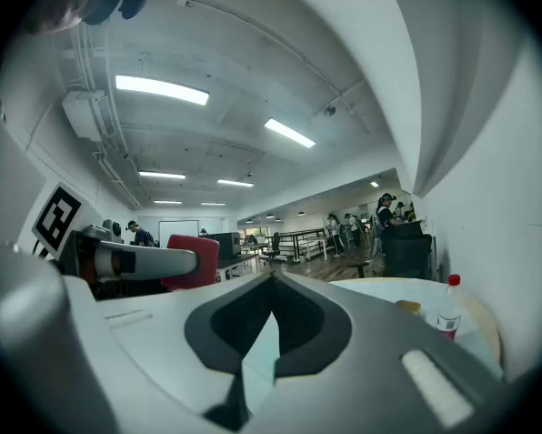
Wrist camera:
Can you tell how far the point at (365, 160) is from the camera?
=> 2.83 m
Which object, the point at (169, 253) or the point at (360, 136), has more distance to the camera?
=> the point at (360, 136)
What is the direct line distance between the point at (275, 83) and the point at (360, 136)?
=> 2.65 m
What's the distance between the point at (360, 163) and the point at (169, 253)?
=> 3.92 m
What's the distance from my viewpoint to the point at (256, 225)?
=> 5.92 m
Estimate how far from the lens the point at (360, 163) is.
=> 2.93 m
